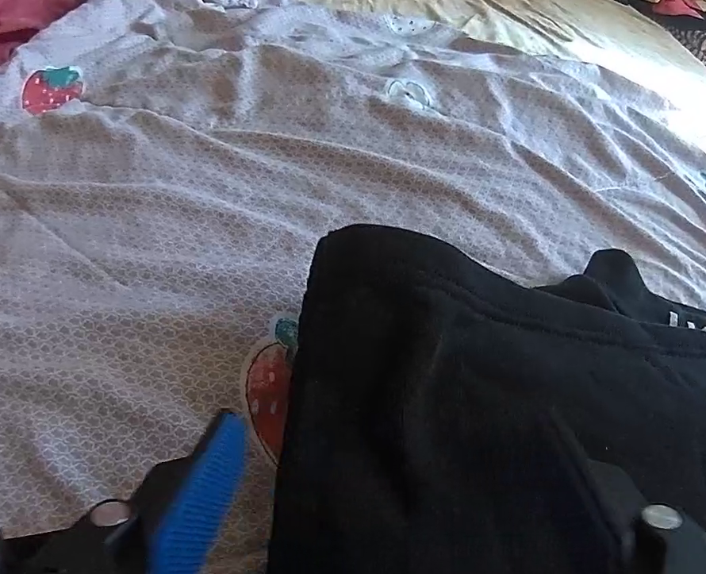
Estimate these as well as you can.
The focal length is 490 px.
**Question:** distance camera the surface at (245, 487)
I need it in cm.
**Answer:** 14.5 cm

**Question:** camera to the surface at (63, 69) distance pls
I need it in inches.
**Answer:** 12.8 in

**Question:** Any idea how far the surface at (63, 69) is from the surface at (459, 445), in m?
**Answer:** 0.403 m

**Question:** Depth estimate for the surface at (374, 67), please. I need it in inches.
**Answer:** 13.2 in

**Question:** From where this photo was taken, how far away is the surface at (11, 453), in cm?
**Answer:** 13.1 cm

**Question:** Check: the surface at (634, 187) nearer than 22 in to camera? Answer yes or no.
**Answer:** yes

